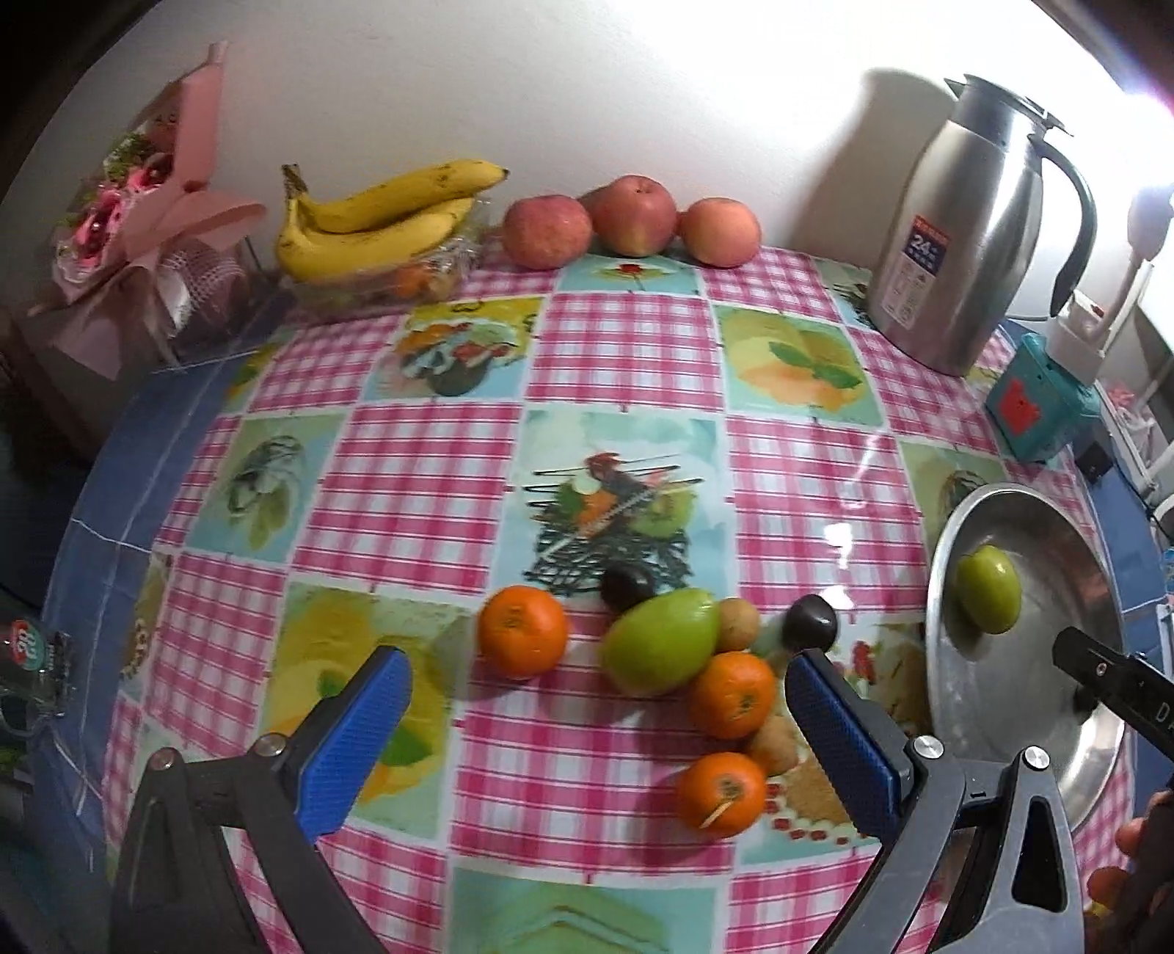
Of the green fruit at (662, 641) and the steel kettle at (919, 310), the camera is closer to the green fruit.
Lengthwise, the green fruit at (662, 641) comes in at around 0.05 m.
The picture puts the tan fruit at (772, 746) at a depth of 0.16 m.
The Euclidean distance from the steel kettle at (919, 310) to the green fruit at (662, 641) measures 0.34 m.
